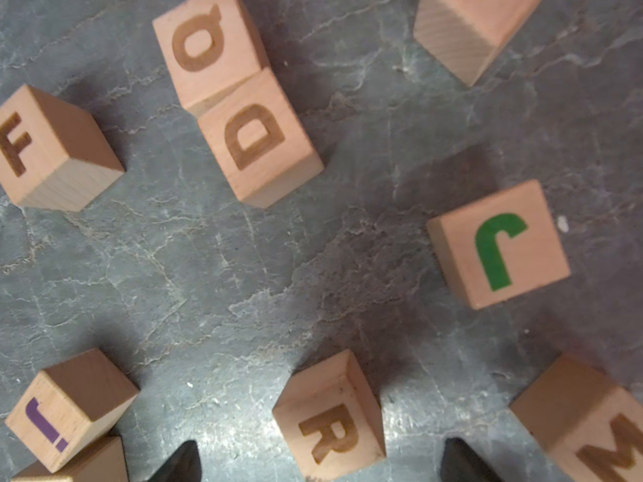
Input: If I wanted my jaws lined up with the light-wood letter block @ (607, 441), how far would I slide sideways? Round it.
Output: 3 in to the right.
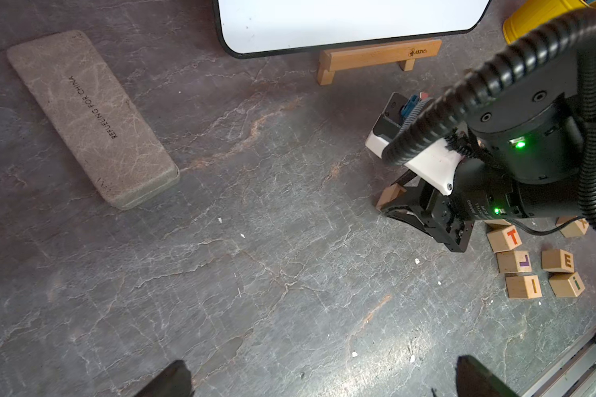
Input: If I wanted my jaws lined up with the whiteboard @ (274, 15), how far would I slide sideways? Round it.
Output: 2 in to the left.
